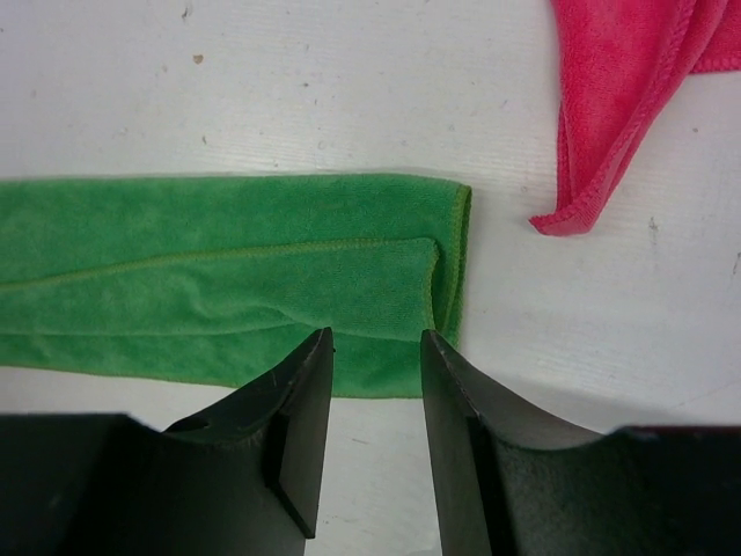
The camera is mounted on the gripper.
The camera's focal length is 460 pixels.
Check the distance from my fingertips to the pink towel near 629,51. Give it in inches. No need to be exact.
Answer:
About 7 in.
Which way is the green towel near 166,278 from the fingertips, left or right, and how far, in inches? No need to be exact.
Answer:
Left 5 in.
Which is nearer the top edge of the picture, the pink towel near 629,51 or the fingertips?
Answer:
The pink towel near 629,51.
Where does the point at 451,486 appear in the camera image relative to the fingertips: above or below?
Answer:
Below.
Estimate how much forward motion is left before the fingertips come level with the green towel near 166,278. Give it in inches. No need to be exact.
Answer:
About 4 in.
